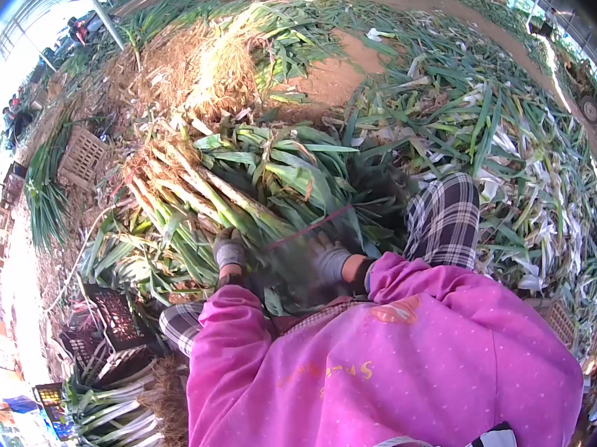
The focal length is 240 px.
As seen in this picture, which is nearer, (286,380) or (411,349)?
(411,349)

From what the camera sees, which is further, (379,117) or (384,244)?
(379,117)

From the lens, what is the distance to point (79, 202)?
110.6 cm

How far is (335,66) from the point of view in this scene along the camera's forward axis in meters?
1.165

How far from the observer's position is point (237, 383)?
25.1 centimetres

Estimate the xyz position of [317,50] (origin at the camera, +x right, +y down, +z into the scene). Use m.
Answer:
(0.120, -1.068, 1.166)

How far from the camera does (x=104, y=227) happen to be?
79.2 cm

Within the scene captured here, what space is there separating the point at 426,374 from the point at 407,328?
79 mm

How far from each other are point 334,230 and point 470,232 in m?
0.351

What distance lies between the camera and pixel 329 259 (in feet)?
1.688

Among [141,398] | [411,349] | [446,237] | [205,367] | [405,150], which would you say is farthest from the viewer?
[405,150]

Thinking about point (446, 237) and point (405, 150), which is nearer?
point (446, 237)

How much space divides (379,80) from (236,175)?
94.1 centimetres

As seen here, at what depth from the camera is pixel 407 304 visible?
27.7 centimetres

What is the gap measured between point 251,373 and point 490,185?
103.6 centimetres

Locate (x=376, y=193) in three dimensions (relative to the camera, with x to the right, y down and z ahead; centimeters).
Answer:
(29.1, -11.2, 84.0)

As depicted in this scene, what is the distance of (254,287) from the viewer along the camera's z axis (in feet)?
1.571

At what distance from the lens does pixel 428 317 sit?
9.11 inches

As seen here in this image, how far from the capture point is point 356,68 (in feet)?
3.865

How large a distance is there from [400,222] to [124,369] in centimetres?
132.2

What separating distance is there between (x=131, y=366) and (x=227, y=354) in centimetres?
96.0

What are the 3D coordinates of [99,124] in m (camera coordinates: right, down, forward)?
(-1.540, -0.795, 1.225)

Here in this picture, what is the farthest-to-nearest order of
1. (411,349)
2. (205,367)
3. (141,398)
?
(141,398) > (205,367) > (411,349)
